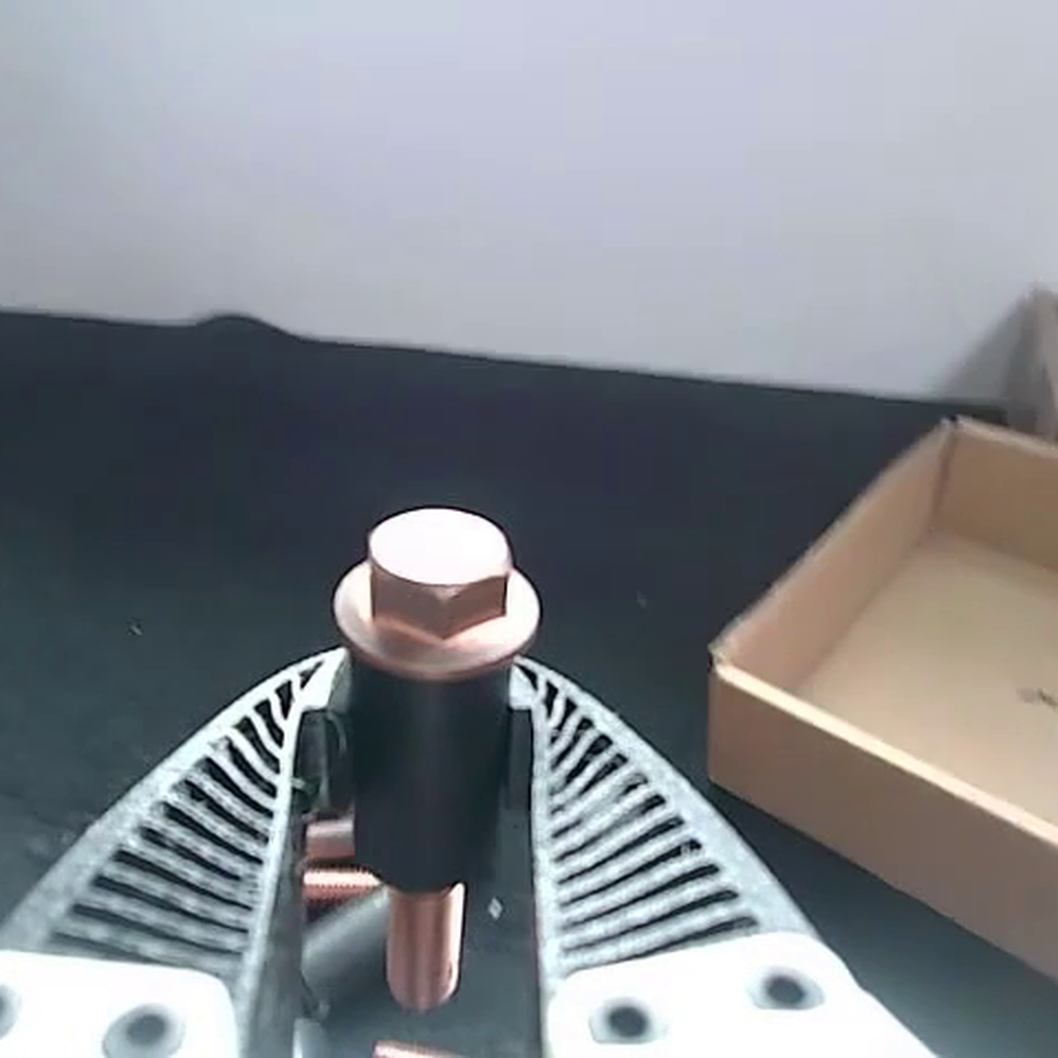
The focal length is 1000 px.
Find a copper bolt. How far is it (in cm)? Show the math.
Position in the image: (424, 924)
Opposite edges: (389, 944), (459, 949)
Size in the image = sqrt((459 - 389)^2 + (949 - 944)^2) = 70 px
Physical size ≈ 1.0 cm
Depth = focal length * physical size / size in the image = 1000 * 1.0 / 70 = 14.3 cm
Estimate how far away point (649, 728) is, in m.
0.292
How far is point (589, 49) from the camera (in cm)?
40.4
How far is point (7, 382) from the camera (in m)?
0.515
